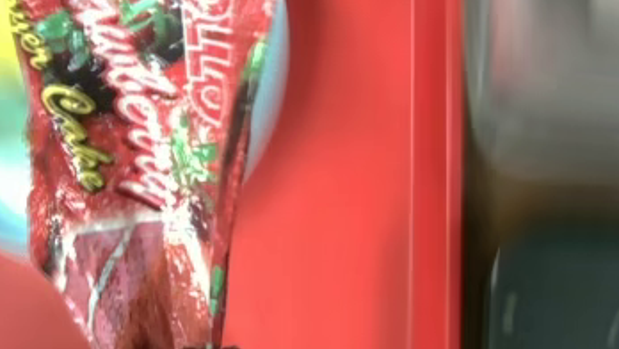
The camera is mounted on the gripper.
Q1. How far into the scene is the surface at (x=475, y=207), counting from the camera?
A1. Around 23.2 cm.

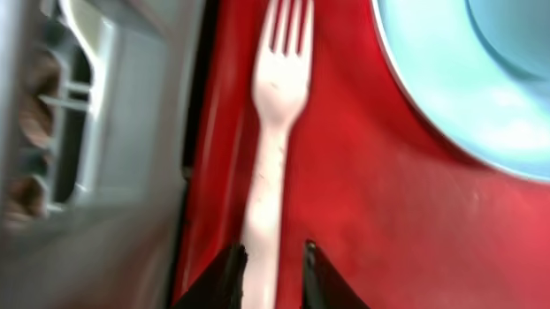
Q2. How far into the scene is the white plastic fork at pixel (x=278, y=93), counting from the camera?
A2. Around 13.5 cm.

